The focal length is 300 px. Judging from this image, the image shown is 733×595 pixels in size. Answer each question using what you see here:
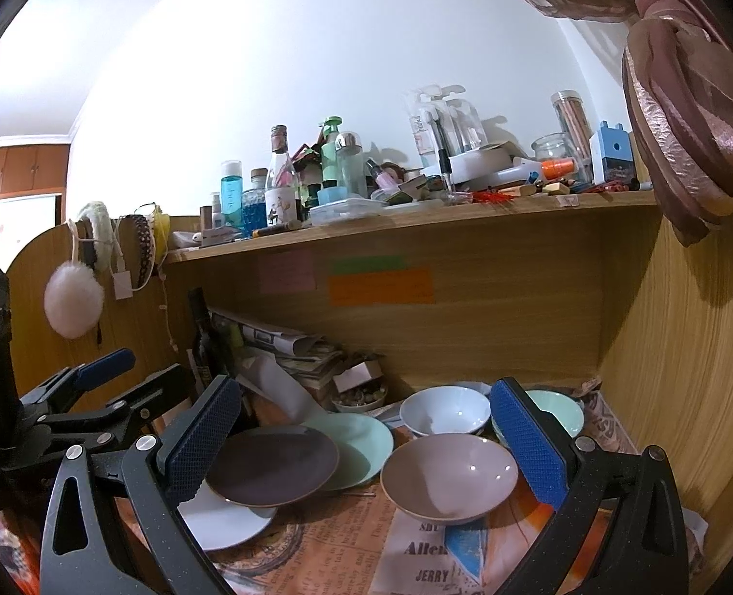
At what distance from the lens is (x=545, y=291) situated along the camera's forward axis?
0.442 metres

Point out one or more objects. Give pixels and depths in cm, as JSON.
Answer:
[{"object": "pink bowl", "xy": [450, 475], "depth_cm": 32.9}]

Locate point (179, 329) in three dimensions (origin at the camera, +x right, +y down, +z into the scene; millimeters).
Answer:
(-368, 64, 502)

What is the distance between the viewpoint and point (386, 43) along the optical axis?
448mm

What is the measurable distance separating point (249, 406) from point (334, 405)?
0.514 ft

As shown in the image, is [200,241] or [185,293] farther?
[185,293]

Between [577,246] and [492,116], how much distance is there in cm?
26.9

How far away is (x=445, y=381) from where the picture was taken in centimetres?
53.9

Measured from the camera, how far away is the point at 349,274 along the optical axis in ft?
1.866

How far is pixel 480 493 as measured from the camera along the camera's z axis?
28.5cm

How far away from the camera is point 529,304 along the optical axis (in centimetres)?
45.7

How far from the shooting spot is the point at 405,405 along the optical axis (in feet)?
1.540

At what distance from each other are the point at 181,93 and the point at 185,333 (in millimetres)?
788

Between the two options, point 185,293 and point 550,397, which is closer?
point 550,397

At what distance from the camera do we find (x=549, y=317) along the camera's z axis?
0.447m

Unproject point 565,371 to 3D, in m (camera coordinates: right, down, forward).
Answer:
(0.365, 0.136, 0.448)

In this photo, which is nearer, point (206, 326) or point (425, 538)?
point (425, 538)

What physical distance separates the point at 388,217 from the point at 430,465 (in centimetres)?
31.1
